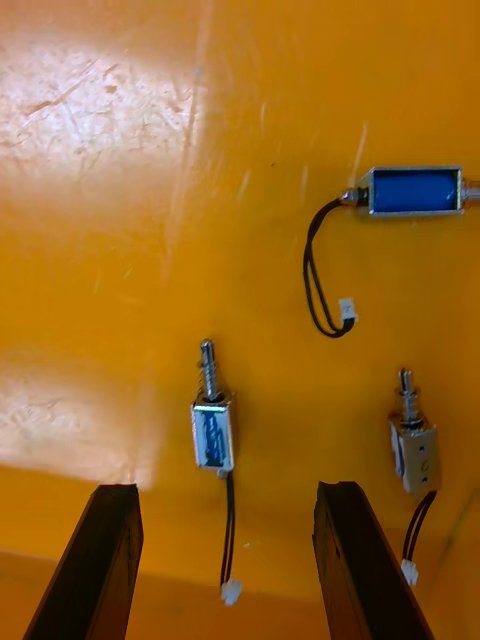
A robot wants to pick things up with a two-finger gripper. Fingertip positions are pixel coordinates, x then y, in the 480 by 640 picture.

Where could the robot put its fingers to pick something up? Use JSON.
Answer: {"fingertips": [[165, 401], [261, 396]]}

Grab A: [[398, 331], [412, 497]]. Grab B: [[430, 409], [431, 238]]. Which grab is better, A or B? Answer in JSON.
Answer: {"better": "A", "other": "finger_hits_object"}

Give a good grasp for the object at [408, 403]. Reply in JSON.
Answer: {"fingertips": [[360, 429], [451, 411]]}

